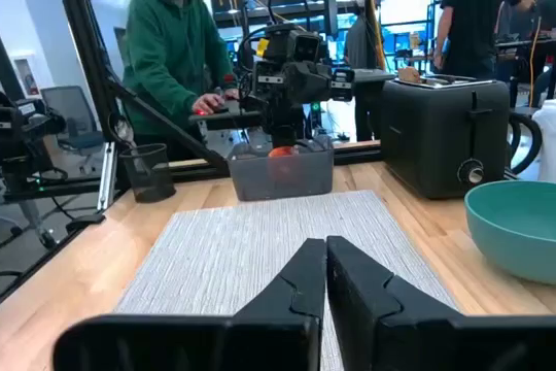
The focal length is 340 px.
Tell the distance of the fingers tips to the bowl at (549, 227). (in cm)

40.9 cm

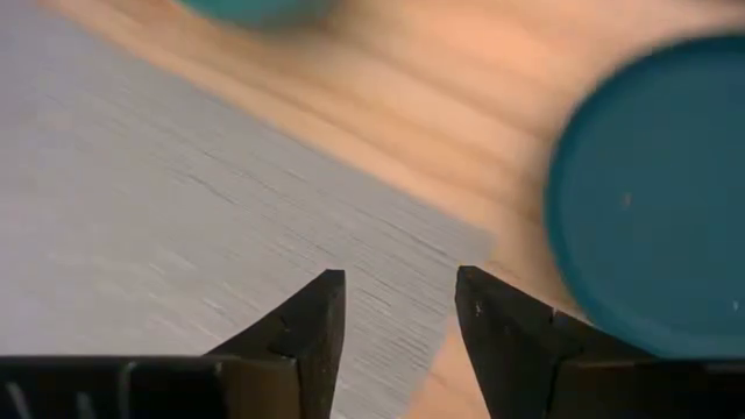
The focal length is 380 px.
Tell the distance of the fingers tips to the teal plate at (645, 191). (in cm)

19.6 cm

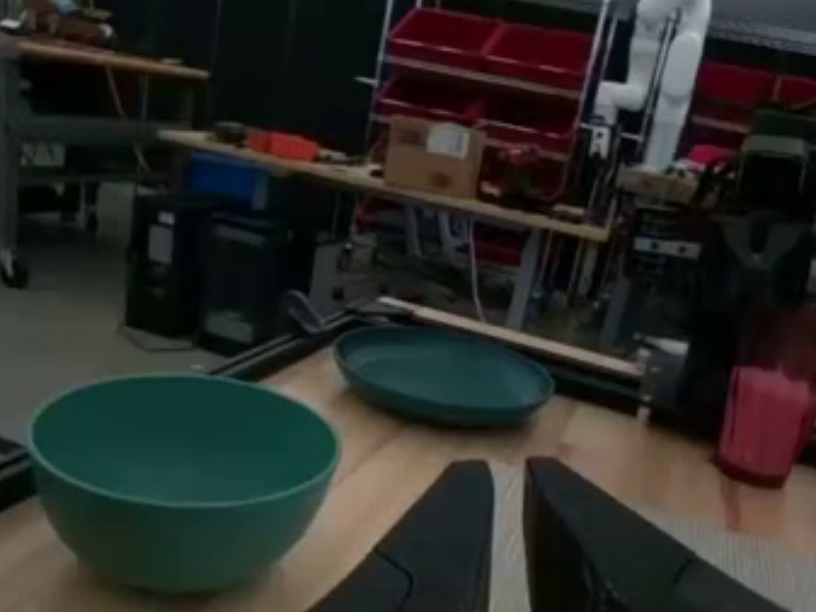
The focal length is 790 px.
Tell the distance of the fingers tips to the bowl at (187, 460). (in cm)

36.7 cm

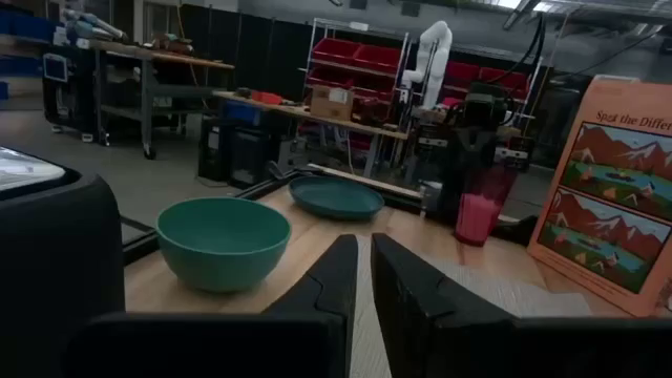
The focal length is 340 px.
Tell the distance of the fingers tips to the bowl at (223, 234). (in cm)

36.8 cm

